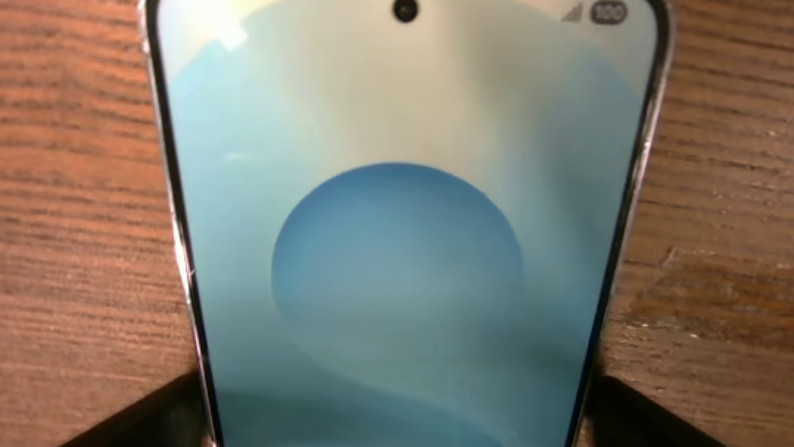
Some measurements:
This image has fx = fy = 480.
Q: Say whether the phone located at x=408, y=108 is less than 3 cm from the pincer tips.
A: no
